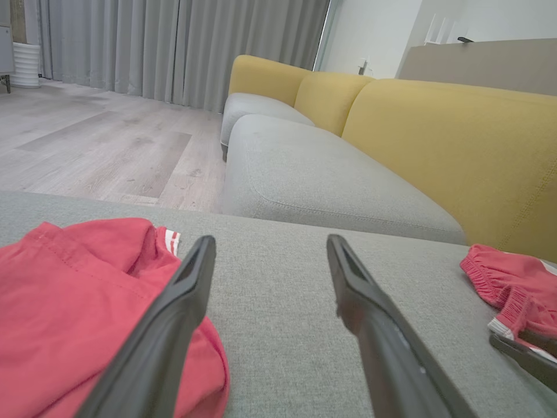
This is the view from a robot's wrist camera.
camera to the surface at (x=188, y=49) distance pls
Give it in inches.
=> Roughly 121.9 in from the viewpoint.
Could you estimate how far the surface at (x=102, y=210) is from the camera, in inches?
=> 13.1 in from the camera.
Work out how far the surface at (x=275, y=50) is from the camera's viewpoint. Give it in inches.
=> Close to 128.3 in.
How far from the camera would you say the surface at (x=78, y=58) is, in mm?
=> Approximately 2930 mm.
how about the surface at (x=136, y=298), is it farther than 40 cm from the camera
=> No
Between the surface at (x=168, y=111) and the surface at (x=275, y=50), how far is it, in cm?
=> Best guess: 140.2 cm.
